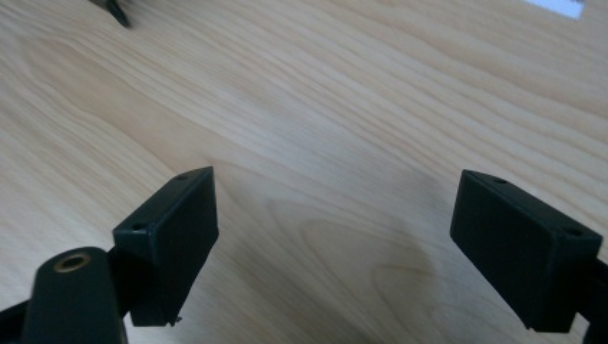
1. I want to know how far pixel (382, 15) is from the camera. Round it.
0.17 m
2. Checking: how far is pixel (132, 58) from my camera right now? Round it.
0.16 m
3. What's the difference between how far pixel (397, 116) is and how far pixel (283, 303) is from the camera? Round it.
0.03 m
4. Checking: how far is pixel (511, 99) from my camera right now? Round it.
0.14 m
5. Let me know the depth of pixel (260, 79). Round it.
0.15 m
6. Please report the distance between the lens and pixel (469, 58). Round it.
0.15 m
7. What's the spatial distance between pixel (382, 15) and pixel (397, 116)? Round it.
0.07 m
